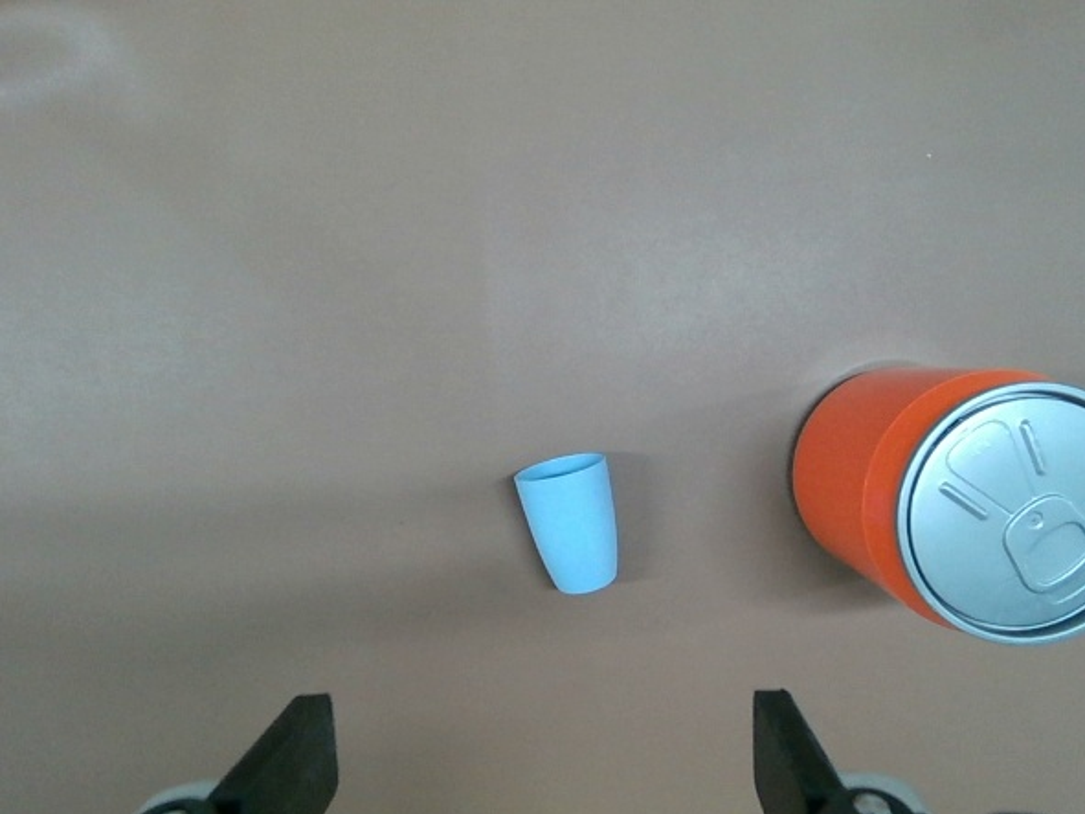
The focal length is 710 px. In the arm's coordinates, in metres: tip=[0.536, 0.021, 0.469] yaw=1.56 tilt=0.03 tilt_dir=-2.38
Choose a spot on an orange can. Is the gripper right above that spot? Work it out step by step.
Orange can: pixel (994, 497)
Going straight down, the gripper lands at: (585, 471)
Error right in the picture ≈ 0.256 m
Error up in the picture ≈ -0.002 m
Picture right, in the arm's axes = (cos(yaw), sin(yaw)) = (cos(1.56), sin(1.56)) = (0.011, 1.000)
Picture up, in the arm's axes = (-sin(yaw), cos(yaw)) = (-1.000, 0.011)
Move = error right * picture right + error up * picture up = 0.256 * (0.011, 1.000) + (-0.002) * (-1.000, 0.011) = (0.005, 0.256) m
Goal = tip + move = (0.536, 0.021) + (0.005, 0.256) = (0.541, 0.277) m
Distance to move = sqrt(0.005^2 + 0.256^2) = 0.256 m
Lined up (within 0.02 m)? 0.256 >= 0.02, so no
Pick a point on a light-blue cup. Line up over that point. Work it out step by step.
Light-blue cup: pixel (564, 491)
Going straight down, the gripper lands at: (585, 471)
Error right in the picture ≈ -0.017 m
Error up in the picture ≈ -0.016 m
Picture right, in the arm's axes = (cos(yaw), sin(yaw)) = (cos(1.56), sin(1.56)) = (0.011, 1.000)
Picture up, in the arm's axes = (-sin(yaw), cos(yaw)) = (-1.000, 0.011)
Move = error right * picture right + error up * picture up = -0.017 * (0.011, 1.000) + (-0.016) * (-1.000, 0.011) = (0.016, -0.017) m
Goal = tip + move = (0.536, 0.021) + (0.016, -0.017) = (0.552, 0.004) m
Distance to move = sqrt(0.016^2 + (-0.017)^2) = 0.023 m
Lined up before the move (within 0.02 m)? 0.023 >= 0.02, so no
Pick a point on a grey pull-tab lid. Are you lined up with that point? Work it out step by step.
Grey pull-tab lid: pixel (1030, 504)
Going straight down, the gripper lands at: (585, 471)
Error right in the picture ≈ 0.279 m
Error up in the picture ≈ -0.007 m
Picture right, in the arm's axes = (cos(yaw), sin(yaw)) = (cos(1.56), sin(1.56)) = (0.011, 1.000)
Picture up, in the arm's axes = (-sin(yaw), cos(yaw)) = (-1.000, 0.011)
Move = error right * picture right + error up * picture up = 0.279 * (0.011, 1.000) + (-0.007) * (-1.000, 0.011) = (0.010, 0.279) m
Goal = tip + move = (0.536, 0.021) + (0.010, 0.279) = (0.546, 0.300) m
Distance to move = sqrt(0.010^2 + 0.279^2) = 0.279 m
Lined up (within 0.02 m)? 0.279 >= 0.02, so no
